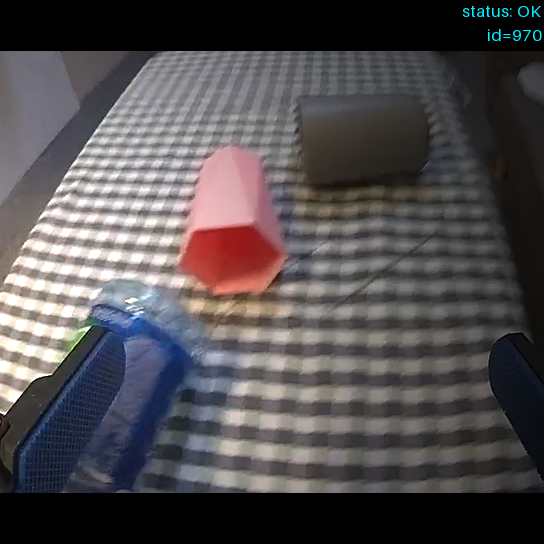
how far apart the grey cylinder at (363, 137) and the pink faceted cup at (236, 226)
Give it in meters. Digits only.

0.124

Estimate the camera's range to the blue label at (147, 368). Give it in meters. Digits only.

0.208

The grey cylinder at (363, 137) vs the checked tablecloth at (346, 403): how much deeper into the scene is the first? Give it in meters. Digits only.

0.065

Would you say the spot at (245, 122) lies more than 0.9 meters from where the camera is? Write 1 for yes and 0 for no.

0

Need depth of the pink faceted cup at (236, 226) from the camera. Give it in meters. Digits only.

0.251

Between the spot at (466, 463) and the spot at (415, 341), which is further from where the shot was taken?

spot at (415, 341)

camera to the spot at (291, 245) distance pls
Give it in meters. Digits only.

0.315

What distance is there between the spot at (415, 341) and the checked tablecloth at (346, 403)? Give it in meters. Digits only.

0.057

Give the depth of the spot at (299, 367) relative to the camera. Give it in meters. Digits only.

0.257

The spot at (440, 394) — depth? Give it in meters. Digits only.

0.231

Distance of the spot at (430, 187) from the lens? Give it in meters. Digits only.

0.332

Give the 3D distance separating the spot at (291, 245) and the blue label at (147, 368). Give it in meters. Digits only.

0.148

